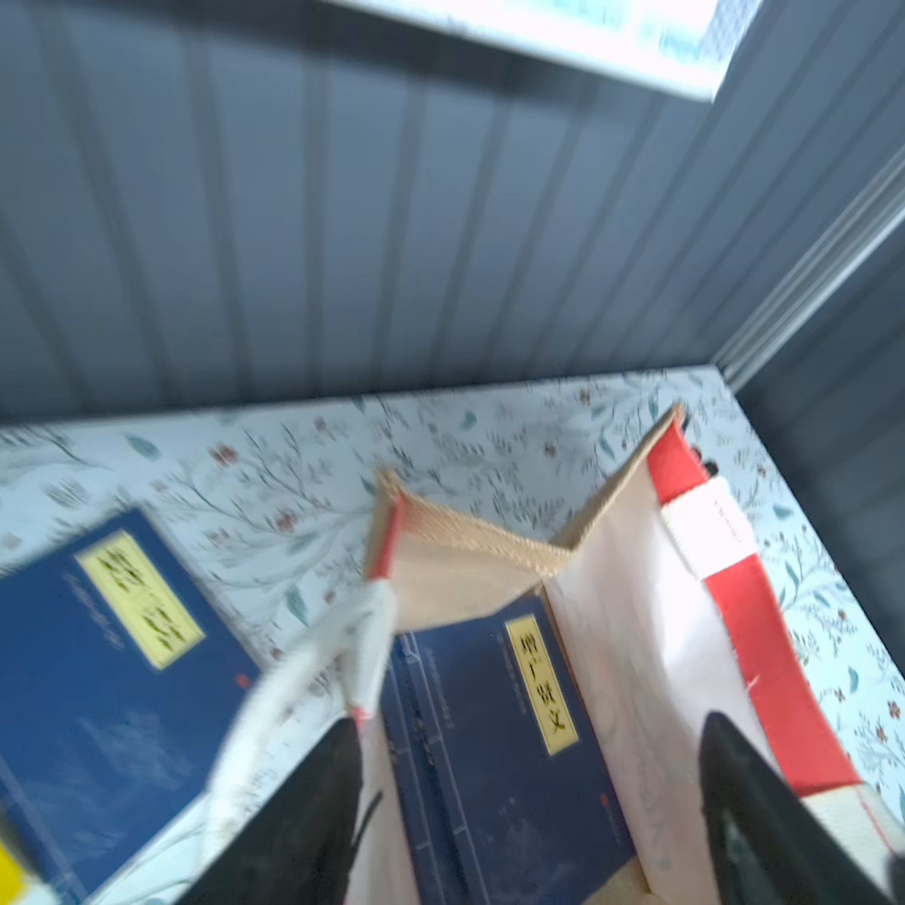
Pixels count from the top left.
The approach depth from the fingertips to the bag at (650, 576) is about 14.9 cm.
Measured left/right from the fingertips, the blue book at (87, 670) sits 27.5 cm left.
The distance from the fingertips to the yellow label at (127, 579) is 37.4 cm.
The lateral offset of the bag from the gripper fingertips is 6.6 cm right.
